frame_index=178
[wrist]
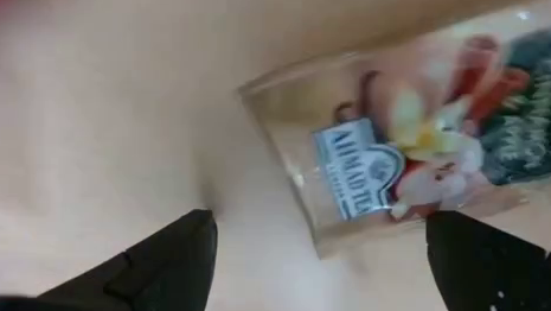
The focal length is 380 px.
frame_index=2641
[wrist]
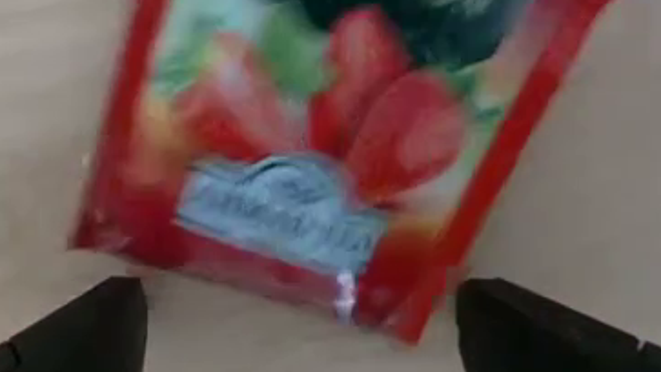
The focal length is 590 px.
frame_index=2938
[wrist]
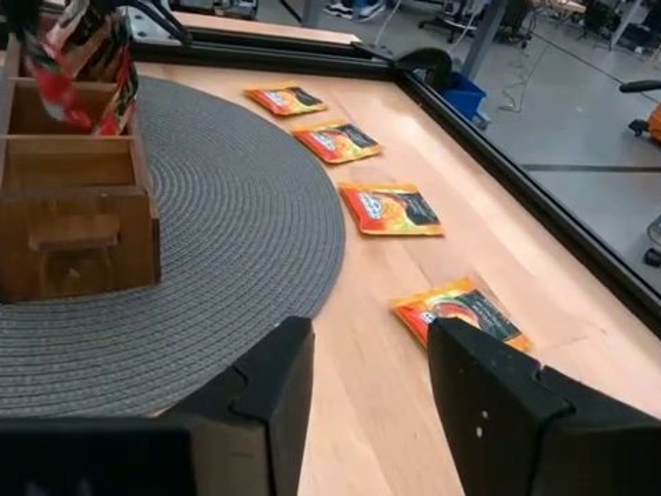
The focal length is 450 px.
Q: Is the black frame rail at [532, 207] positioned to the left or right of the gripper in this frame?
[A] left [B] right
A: B
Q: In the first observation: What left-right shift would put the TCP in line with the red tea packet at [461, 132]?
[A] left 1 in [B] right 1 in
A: B
